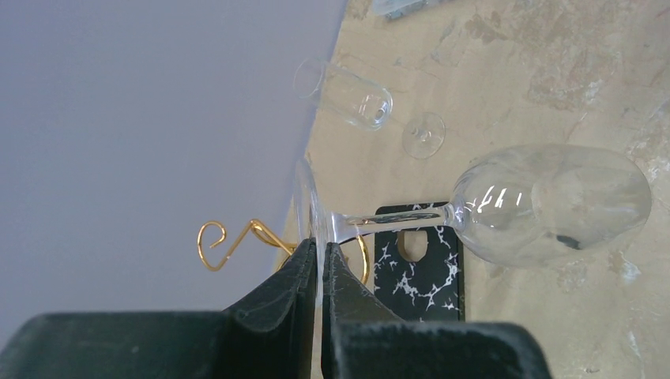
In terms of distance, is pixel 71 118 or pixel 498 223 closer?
pixel 498 223

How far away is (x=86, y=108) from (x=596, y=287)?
671 mm

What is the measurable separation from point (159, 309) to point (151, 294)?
0.119ft

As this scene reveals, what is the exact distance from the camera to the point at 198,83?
55.2cm

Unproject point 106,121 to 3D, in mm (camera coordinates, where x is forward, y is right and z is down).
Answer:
(482, -336, -101)

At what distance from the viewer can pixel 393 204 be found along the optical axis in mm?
558

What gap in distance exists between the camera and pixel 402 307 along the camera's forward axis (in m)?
0.498

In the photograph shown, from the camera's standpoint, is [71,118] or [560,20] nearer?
[560,20]

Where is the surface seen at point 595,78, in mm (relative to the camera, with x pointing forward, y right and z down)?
(389, 295, -132)

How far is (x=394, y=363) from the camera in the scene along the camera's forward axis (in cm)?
3.1

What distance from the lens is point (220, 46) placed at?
1.833 feet

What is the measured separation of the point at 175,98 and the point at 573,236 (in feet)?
1.817

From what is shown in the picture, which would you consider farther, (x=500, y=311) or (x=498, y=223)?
(x=500, y=311)

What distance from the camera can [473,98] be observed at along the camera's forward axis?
486 mm

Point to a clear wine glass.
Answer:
(553, 205)

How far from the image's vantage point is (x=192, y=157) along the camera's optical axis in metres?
0.580

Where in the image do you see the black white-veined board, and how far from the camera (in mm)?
(419,272), 487 mm

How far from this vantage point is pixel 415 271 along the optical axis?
0.491 m

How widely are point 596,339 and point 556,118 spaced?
0.253 metres

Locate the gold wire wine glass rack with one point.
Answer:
[212,243]
